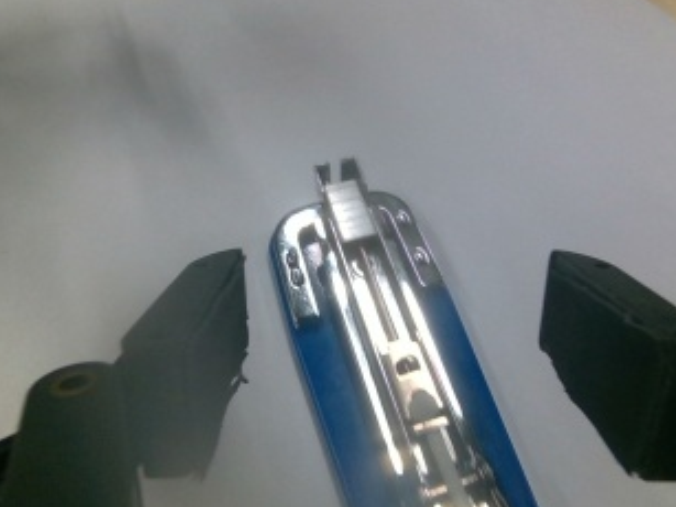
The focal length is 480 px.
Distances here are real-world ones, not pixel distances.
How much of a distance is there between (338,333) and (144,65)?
203 millimetres

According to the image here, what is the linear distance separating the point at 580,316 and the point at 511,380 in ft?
0.271

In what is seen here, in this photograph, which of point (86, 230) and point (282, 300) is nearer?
point (282, 300)

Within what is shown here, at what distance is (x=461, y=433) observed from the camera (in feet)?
0.394

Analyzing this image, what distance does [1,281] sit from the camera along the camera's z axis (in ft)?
0.619

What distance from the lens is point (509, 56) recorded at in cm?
25.9

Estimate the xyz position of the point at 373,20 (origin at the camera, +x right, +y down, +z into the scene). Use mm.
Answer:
(21, -139, 283)

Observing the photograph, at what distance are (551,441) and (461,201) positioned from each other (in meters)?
0.099

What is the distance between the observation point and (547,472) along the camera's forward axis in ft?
0.465

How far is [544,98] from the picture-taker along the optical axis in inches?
9.38

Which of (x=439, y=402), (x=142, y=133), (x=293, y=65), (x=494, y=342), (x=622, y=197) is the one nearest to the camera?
(x=439, y=402)

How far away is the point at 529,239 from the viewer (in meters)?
0.190

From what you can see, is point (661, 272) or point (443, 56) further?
point (443, 56)

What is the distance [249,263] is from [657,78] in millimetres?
229

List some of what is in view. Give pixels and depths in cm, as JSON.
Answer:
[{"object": "stapler", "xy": [379, 340], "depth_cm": 13.7}]

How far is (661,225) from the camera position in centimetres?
19.1

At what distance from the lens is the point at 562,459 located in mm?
144

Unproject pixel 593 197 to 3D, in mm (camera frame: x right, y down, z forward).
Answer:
(109, -24, 201)
